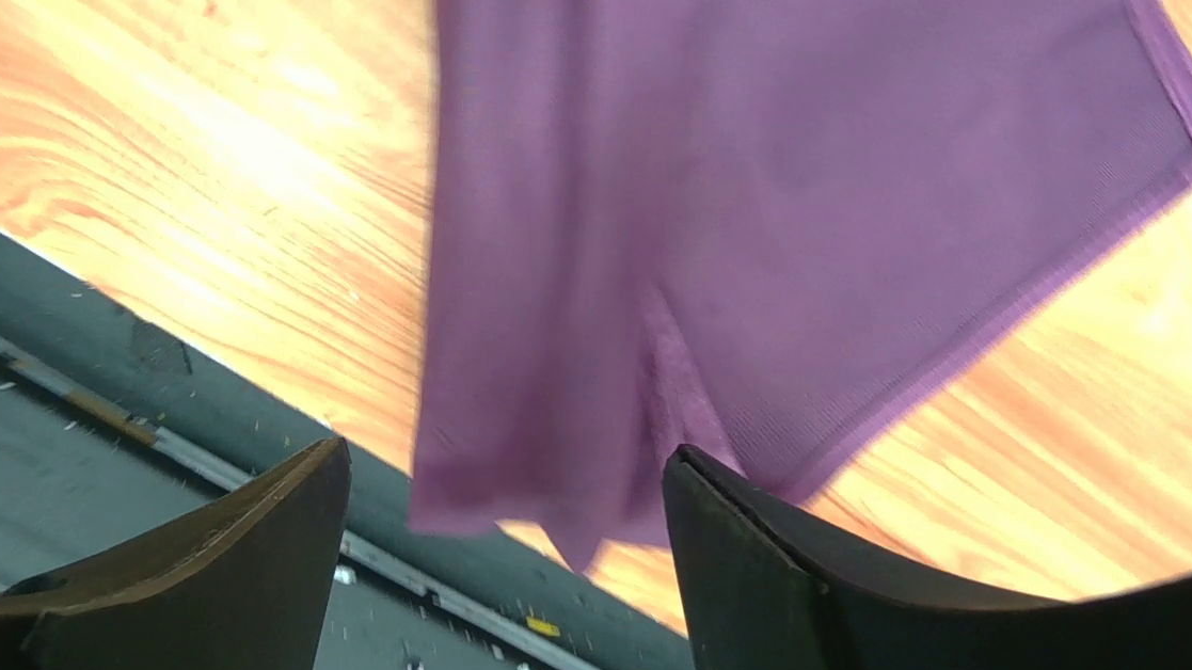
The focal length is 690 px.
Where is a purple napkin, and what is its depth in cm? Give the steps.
Pixel: (773, 193)
Endpoints: (430, 284), (1063, 284)
Size in the image = 1063 - 430 = 633 px
Actual size ≈ 18.6 cm
Distance = focal length · actual size / size in the image = 690 · 18.6 / 633 = 20.3 cm
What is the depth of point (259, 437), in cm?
22.4
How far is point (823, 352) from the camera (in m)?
0.205
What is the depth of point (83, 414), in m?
0.206
